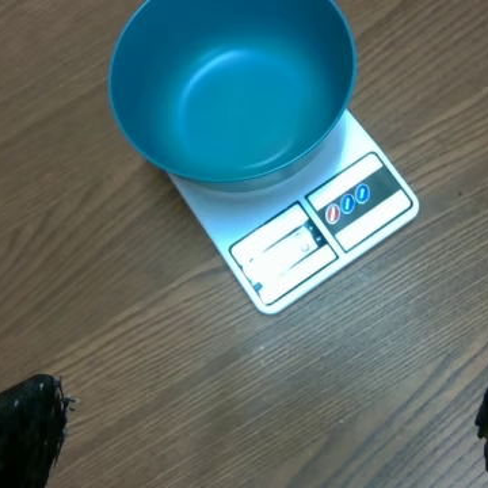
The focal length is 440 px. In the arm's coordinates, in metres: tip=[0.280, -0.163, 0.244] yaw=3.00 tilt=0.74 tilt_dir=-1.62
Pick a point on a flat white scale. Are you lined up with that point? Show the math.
Flat white scale: pixel (316, 222)
Going straight down, the gripper lands at: (304, 381)
Error right in the image ≈ 0.011 m
Error up in the image ≈ 0.121 m
Image right, in the arm's axes = (cos(yaw), sin(yaw)) = (cos(3.00), sin(3.00)) = (-0.990, 0.141)
Image up, in the arm's axes = (-sin(yaw), cos(yaw)) = (-0.141, -0.990)
Move = error right · image right + error up · image up = 0.011 · (-0.990, 0.141) + 0.121 · (-0.141, -0.990) = (-0.028, -0.118) m
Goal = tip + move = (0.280, -0.163) + (-0.028, -0.118) = (0.252, -0.281) m
Length of the move = √((-0.028)² + (-0.118)²) = 0.121 m
Lined up (within 0.02 m)? 0.121 ≥ 0.02, so no
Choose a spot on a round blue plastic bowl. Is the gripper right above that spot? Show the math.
Round blue plastic bowl: pixel (229, 88)
Going straight down, the gripper lands at: (304, 381)
Error right in the image ≈ -0.058 m
Error up in the image ≈ 0.229 m
Image right, in the arm's axes = (cos(yaw), sin(yaw)) = (cos(3.00), sin(3.00)) = (-0.990, 0.141)
Image up, in the arm's axes = (-sin(yaw), cos(yaw)) = (-0.141, -0.990)
Move = error right · image right + error up · image up = -0.058 · (-0.990, 0.141) + 0.229 · (-0.141, -0.990) = (0.025, -0.235) m
Goal = tip + move = (0.280, -0.163) + (0.025, -0.235) = (0.305, -0.398) m
Length of the move = √(0.025² + (-0.235)²) = 0.236 m
Lined up (within 0.02 m)? 0.236 ≥ 0.02, so no
